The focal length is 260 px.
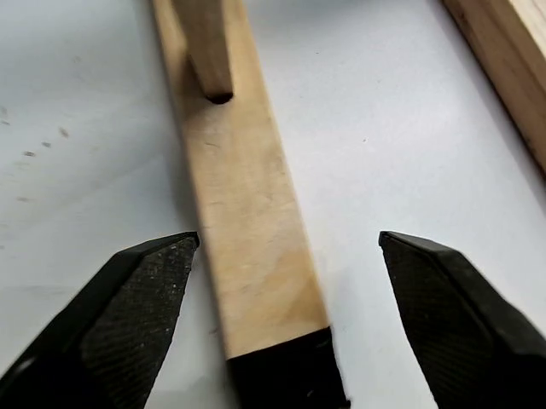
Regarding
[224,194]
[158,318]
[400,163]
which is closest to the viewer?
[158,318]

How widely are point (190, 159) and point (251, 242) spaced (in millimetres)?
40

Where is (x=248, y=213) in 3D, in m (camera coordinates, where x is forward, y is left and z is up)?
(0.098, 0.012, 0.003)

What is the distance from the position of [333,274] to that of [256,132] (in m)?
0.069

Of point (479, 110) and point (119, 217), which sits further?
point (479, 110)

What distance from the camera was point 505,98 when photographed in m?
0.151

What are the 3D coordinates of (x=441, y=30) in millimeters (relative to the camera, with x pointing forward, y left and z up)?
(158, -99, 117)

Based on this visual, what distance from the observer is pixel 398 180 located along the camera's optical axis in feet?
0.435

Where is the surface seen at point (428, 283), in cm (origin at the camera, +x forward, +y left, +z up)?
(6.8, -3.9, -1.6)

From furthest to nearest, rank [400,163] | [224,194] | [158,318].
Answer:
[400,163], [224,194], [158,318]

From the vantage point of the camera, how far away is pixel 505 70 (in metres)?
0.146

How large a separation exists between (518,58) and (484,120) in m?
0.035

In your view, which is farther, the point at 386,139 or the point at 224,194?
the point at 386,139

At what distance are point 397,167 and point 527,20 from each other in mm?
104

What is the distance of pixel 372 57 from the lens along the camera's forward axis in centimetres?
14.5

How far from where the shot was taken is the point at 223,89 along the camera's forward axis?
87 mm

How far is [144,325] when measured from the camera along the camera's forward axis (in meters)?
0.066

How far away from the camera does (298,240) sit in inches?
3.87

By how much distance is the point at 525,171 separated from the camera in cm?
14.7

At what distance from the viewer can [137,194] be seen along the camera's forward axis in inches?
4.41

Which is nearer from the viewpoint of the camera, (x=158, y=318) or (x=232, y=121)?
(x=158, y=318)

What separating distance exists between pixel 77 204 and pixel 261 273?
8.4 centimetres
